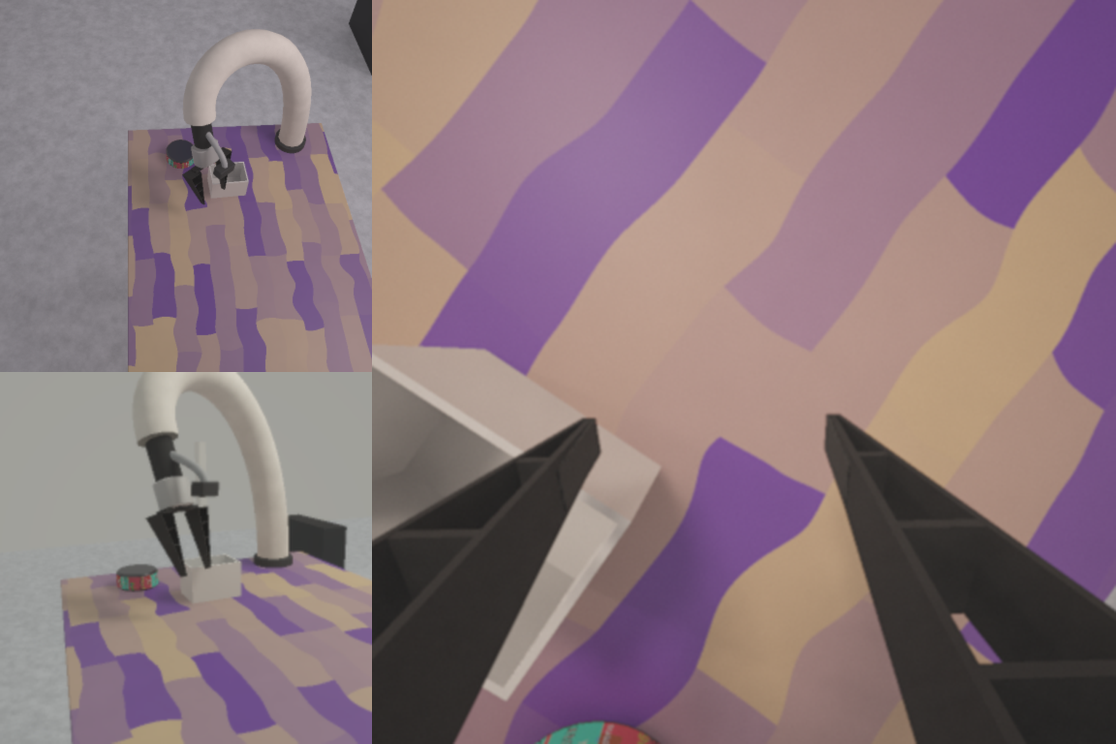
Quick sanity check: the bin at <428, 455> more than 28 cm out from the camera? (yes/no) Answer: no
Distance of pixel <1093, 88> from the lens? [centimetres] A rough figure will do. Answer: 20
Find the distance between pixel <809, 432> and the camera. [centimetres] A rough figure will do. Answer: 20
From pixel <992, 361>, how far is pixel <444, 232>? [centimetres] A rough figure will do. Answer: 26
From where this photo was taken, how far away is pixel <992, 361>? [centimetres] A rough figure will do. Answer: 20
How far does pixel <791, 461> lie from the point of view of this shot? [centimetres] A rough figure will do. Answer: 20
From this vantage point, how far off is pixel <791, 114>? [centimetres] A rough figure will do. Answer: 19
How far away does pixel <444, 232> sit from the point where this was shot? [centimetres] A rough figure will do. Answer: 18
